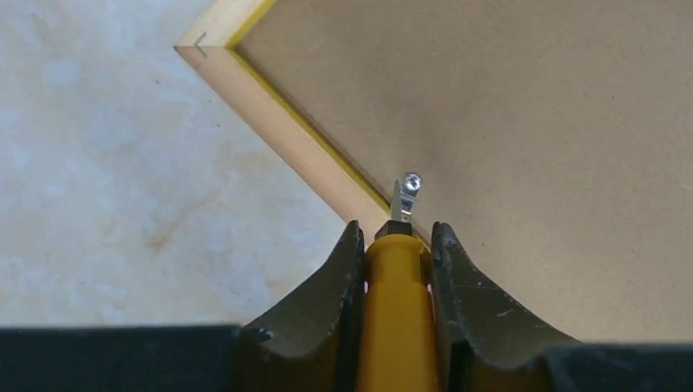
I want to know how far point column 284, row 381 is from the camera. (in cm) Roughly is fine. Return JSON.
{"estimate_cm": 5}
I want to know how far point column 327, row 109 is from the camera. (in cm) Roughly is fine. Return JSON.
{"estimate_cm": 21}
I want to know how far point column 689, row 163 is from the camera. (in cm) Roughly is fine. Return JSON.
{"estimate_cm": 19}
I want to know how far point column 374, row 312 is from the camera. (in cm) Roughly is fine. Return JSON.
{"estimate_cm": 10}
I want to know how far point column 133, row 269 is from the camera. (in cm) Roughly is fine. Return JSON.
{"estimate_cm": 25}
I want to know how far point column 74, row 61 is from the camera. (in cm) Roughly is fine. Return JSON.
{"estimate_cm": 24}
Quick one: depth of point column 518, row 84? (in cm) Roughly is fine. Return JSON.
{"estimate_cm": 20}
